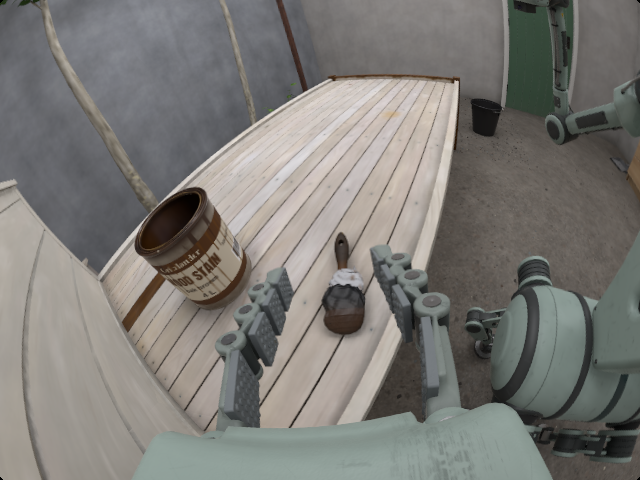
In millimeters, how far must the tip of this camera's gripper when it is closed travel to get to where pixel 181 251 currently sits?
286

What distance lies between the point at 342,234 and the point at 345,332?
7.85 inches

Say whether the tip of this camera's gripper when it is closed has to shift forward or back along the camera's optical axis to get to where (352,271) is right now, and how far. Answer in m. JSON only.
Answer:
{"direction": "forward", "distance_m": 0.262}

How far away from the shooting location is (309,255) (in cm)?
48.5

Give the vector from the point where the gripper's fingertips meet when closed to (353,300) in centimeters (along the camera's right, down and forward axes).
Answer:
(4.7, 7.0, 22.7)

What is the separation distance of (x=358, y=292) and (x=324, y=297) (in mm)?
57

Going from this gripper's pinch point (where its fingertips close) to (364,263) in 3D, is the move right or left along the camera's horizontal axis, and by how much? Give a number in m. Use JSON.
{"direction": "right", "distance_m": 0.077}

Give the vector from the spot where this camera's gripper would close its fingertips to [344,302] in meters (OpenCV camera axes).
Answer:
(0.032, 0.072, 0.226)

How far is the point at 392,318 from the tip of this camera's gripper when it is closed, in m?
0.23

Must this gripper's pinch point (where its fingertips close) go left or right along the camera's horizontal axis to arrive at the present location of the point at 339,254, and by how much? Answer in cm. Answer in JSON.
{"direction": "right", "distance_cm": 3.0}

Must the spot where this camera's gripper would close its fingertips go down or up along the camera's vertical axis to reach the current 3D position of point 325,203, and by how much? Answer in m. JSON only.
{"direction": "up", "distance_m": 0.116}

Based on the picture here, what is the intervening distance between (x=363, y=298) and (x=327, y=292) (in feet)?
0.20

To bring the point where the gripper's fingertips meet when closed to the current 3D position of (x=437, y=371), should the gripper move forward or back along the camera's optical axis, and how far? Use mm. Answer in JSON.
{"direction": "back", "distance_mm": 92}

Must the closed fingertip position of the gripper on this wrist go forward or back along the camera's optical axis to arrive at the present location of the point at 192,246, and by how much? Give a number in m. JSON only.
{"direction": "forward", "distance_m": 0.193}

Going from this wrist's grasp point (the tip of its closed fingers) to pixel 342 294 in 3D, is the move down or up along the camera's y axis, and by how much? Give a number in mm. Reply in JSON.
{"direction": "down", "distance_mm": 61}

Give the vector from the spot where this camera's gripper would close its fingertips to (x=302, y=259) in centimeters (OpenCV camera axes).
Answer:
(-4.2, 1.2, 33.6)

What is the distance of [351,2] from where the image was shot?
73.49 inches

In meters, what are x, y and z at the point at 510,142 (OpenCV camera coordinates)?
(1.572, -0.804, 1.423)

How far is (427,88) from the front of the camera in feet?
3.55

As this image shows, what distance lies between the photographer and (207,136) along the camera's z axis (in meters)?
1.84
